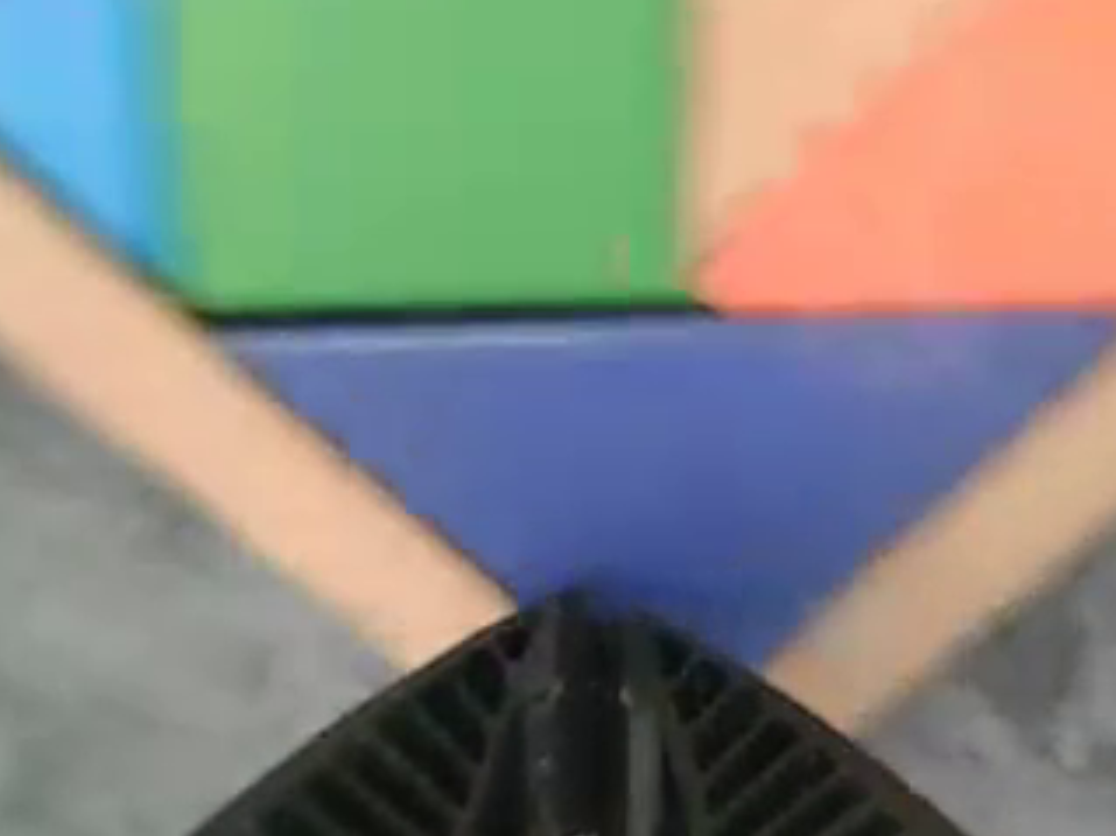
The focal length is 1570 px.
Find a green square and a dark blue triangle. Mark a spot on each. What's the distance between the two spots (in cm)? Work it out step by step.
Green square: pixel (425, 1), depth: about 10.9 cm
Dark blue triangle: pixel (697, 470), depth: about 12.3 cm
Gap in the image plane: about 3.8 cm
Depth gap = 12.3 - 10.9 = 1.4 cm
Straight-line distance = sqrt(gap in the image plane^2 + depth gap^2) = sqrt(3.8^2 + 1.4^2) = 4.0 cm
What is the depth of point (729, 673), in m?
0.116
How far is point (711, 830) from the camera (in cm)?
10.4
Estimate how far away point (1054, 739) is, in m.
0.138
